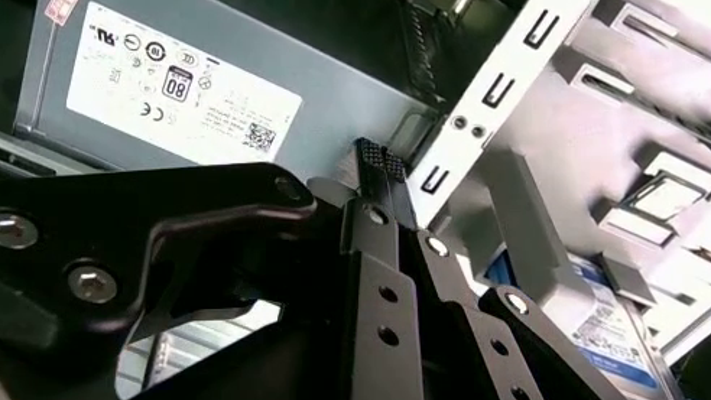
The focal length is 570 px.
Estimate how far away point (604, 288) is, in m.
0.392
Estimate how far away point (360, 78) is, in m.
0.197
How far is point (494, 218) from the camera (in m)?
0.392
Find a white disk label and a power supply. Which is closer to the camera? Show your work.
White disk label: at (617, 340), depth ≈ 34.6 cm
Power supply: at (207, 59), depth ≈ 19.6 cm
Compare the depths: 19.6 < 34.6
Answer: power supply
